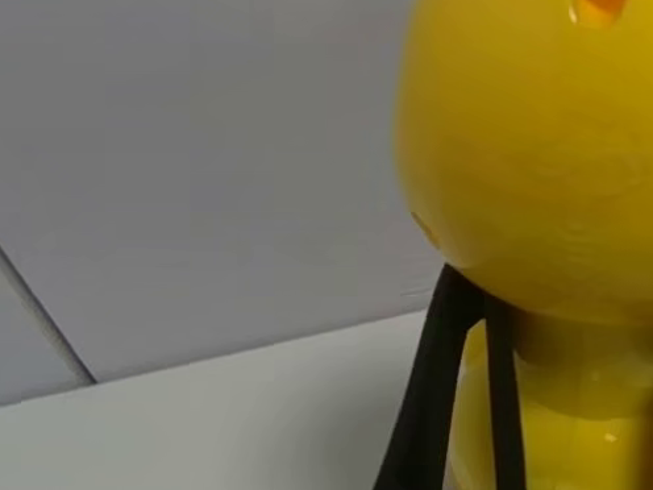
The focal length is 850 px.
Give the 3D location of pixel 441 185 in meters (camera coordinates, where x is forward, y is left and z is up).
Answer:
(0.094, -0.013, 0.007)

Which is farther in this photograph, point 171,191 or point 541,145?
point 171,191

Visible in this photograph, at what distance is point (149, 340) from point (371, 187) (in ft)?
0.301

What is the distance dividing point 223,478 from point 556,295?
0.184 meters

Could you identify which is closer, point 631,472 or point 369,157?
point 631,472

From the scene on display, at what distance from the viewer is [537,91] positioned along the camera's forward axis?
0.272 ft

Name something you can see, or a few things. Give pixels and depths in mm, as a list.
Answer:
- duck (612,81): 79 mm

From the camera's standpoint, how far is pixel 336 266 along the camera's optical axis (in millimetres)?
275

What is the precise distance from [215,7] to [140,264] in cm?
8.7

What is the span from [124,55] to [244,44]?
3.0 centimetres

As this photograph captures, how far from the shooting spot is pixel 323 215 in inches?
10.31

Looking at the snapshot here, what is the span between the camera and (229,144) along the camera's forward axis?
0.247m

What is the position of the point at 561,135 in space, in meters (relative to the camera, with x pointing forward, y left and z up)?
(0.083, -0.024, 0.011)

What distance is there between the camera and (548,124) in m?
0.083

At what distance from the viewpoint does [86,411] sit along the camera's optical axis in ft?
0.967

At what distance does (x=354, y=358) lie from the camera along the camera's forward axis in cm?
28.0

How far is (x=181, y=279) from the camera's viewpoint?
27.7cm

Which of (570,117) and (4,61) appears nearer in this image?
(570,117)
